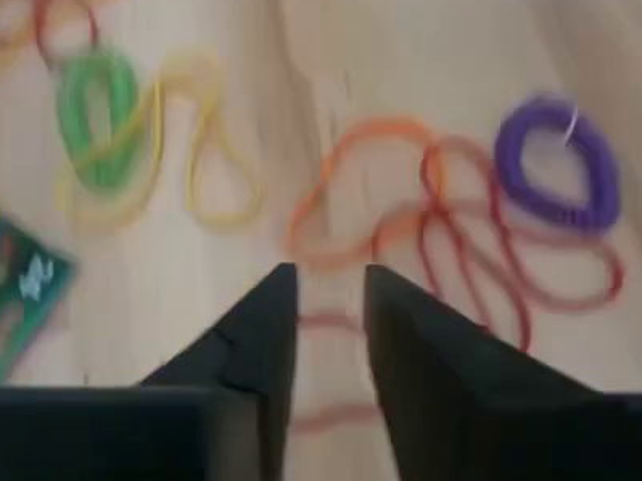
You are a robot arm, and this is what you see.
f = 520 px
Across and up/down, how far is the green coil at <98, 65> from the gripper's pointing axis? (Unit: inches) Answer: left: 3.5, then up: 1.2
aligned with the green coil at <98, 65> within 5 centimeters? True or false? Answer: false
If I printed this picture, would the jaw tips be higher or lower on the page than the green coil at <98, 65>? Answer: lower
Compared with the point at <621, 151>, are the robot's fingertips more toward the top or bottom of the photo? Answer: bottom
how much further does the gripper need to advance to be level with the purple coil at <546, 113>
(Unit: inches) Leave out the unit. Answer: 4.5
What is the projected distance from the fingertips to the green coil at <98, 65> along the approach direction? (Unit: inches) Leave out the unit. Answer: 4.9
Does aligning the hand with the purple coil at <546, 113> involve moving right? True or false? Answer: true
